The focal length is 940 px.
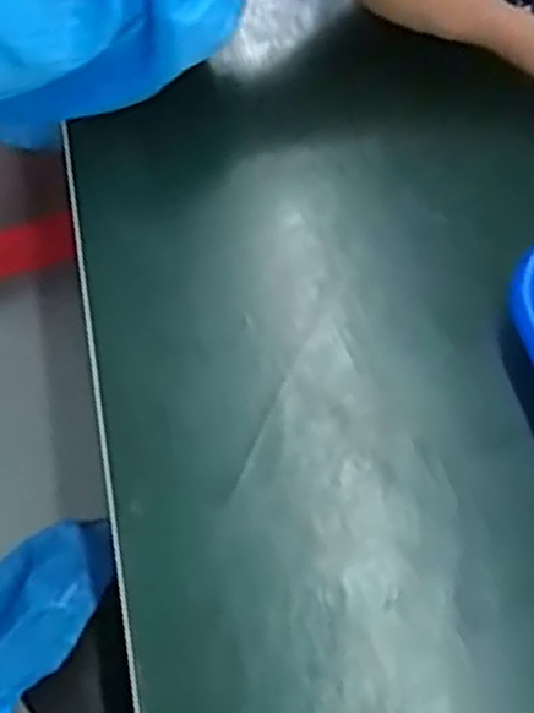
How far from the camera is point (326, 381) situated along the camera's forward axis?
35.5 centimetres

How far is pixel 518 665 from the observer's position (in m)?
0.316

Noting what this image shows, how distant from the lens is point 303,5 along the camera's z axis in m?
0.428

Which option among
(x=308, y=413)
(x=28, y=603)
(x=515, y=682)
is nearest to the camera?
(x=515, y=682)

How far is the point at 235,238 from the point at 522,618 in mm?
180

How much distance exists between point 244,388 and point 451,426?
79 millimetres

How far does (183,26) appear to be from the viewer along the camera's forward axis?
13.52 inches

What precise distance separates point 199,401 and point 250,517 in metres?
0.048

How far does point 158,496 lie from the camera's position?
13.40 inches

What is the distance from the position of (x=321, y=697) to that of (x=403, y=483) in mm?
78

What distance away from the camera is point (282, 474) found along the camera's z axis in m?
0.341

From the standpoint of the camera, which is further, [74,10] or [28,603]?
[28,603]

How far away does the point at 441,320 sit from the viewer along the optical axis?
1.205 ft

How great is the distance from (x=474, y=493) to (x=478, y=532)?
14mm

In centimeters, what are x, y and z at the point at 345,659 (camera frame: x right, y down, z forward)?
(2.6, 10.0, 31.7)

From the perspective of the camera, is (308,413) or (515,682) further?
(308,413)

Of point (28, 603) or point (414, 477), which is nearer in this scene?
point (414, 477)

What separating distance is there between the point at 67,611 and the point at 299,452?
20.7cm

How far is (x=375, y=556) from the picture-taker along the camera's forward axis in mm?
330

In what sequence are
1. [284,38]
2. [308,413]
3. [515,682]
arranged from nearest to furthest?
[515,682] → [308,413] → [284,38]

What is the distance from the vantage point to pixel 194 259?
0.380 meters

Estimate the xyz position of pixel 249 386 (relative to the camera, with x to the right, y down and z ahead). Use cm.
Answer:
(-0.6, 1.1, 35.5)

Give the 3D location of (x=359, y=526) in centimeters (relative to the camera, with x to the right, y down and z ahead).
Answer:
(3.3, 5.9, 33.4)
